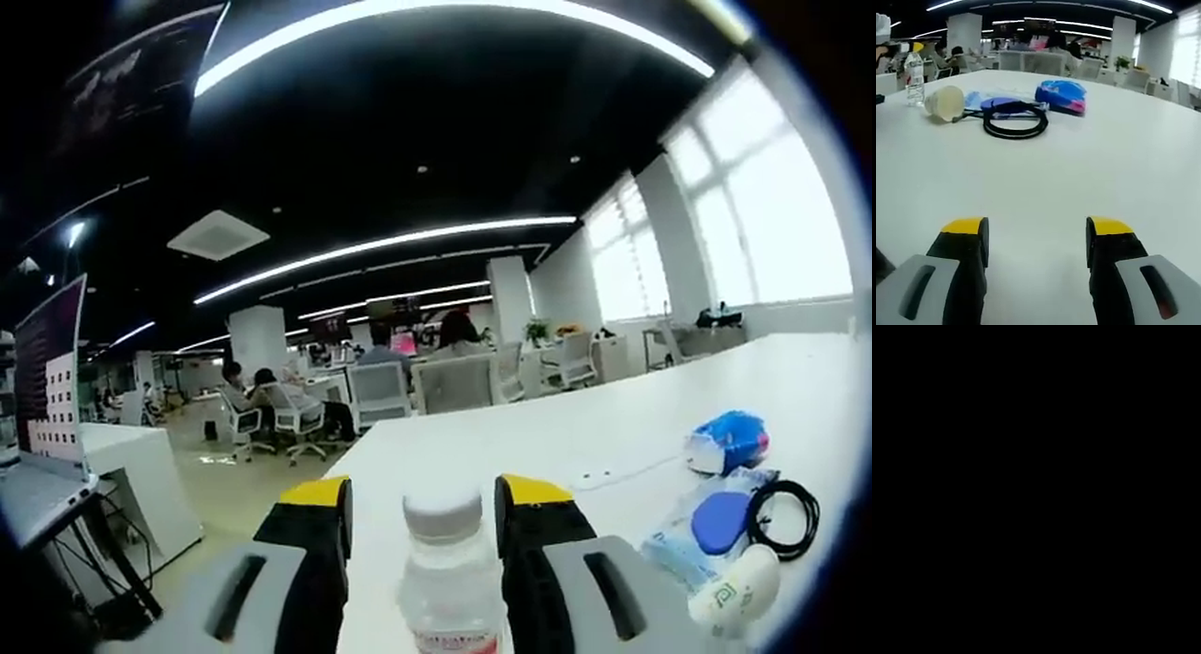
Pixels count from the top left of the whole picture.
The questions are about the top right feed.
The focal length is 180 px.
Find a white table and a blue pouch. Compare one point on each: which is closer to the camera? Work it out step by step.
White table: at (1153, 161), depth ≈ 27.4 cm
Blue pouch: at (1060, 95), depth ≈ 44.1 cm
Compare the depths: 27.4 < 44.1
Answer: white table
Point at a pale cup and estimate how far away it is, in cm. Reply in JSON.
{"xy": [943, 103], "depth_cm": 33.5}
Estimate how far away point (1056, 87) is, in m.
0.463
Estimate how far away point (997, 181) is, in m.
0.212
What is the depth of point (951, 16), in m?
4.308
